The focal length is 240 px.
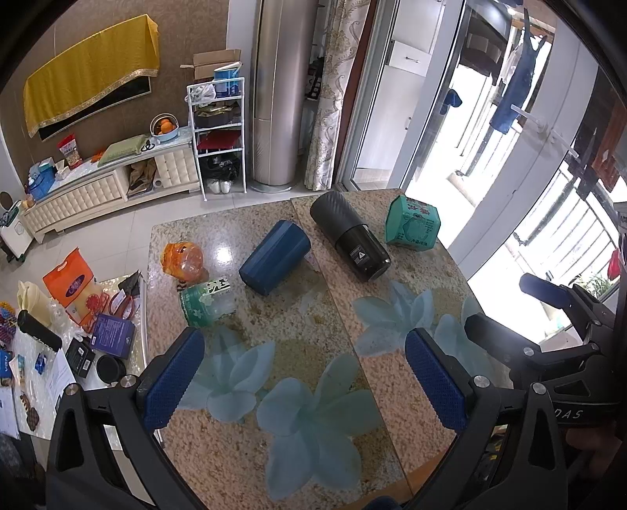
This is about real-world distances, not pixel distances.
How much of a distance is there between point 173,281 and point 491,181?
2.959 metres

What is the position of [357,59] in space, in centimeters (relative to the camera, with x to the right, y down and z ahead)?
(29.1, -120.2, 104.8)

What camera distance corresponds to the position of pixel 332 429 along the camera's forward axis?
280 mm

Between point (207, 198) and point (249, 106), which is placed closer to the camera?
point (249, 106)

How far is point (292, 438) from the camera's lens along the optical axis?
0.268 metres

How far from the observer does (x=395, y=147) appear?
1.703 meters

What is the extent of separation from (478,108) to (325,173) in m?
1.907

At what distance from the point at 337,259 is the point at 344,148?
1413 millimetres

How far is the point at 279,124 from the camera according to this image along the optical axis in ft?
4.415

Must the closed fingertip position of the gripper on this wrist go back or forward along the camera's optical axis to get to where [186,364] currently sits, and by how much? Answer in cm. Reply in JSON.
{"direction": "back", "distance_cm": 4.2}

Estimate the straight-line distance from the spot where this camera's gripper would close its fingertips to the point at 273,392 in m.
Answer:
0.238

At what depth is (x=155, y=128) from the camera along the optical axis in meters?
1.199

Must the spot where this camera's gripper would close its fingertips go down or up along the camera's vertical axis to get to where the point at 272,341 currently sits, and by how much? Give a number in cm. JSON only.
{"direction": "down", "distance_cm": 8.9}

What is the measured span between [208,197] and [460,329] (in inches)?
67.25

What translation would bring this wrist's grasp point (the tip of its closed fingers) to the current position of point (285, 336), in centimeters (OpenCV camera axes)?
(-3.6, 8.2, 22.9)

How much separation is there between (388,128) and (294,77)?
806 mm

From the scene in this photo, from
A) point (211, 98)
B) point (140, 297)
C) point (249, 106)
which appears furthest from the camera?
point (249, 106)

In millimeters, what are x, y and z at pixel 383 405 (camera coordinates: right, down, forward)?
(113, 221, 306)

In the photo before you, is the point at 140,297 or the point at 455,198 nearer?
the point at 140,297

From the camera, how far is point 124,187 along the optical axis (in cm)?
134.3

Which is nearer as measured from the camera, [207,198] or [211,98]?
[211,98]

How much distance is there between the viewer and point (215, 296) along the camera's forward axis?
1.044ft

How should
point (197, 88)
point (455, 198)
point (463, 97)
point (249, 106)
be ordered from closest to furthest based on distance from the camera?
1. point (197, 88)
2. point (249, 106)
3. point (463, 97)
4. point (455, 198)

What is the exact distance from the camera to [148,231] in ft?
4.500

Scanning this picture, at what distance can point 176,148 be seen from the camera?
1.291 m

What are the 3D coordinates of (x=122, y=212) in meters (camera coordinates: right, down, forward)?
(-1.459, -0.375, 1.438)

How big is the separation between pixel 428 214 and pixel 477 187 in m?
2.482
